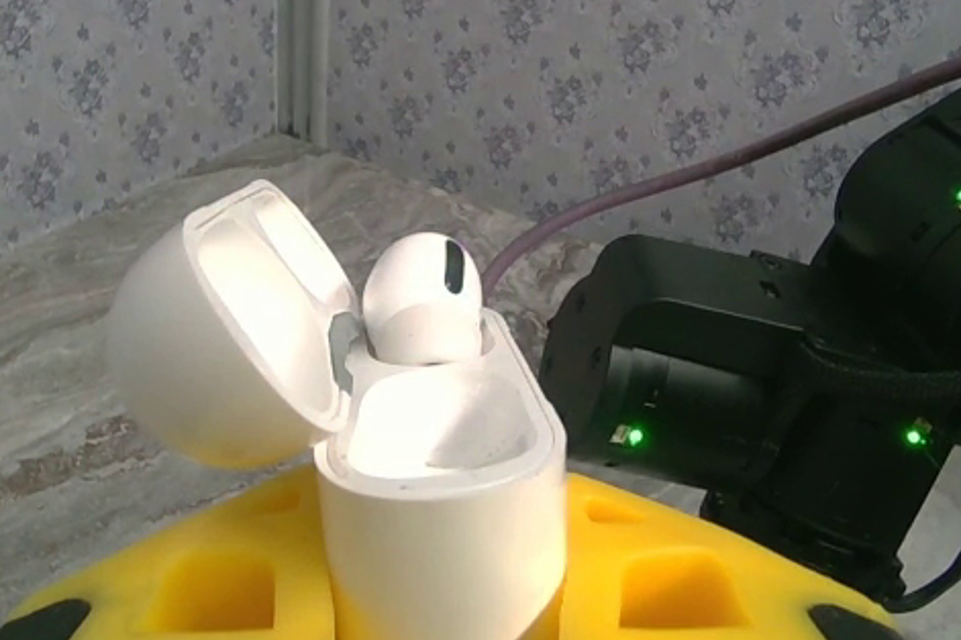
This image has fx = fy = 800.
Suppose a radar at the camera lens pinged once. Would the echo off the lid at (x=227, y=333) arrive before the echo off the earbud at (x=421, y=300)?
yes
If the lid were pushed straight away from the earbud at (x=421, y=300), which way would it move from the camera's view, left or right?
left
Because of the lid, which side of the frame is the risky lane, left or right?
left
